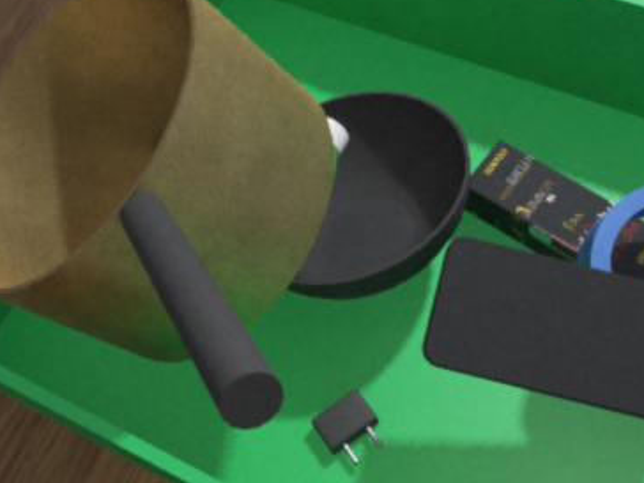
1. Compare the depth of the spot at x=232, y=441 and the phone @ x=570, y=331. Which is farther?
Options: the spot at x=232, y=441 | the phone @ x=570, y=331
the spot at x=232, y=441
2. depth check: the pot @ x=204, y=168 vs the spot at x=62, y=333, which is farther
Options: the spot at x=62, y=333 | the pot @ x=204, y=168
the spot at x=62, y=333
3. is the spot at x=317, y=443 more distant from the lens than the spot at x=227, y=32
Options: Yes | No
Yes
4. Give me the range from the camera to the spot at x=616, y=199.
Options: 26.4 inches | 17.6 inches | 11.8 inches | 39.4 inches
26.4 inches
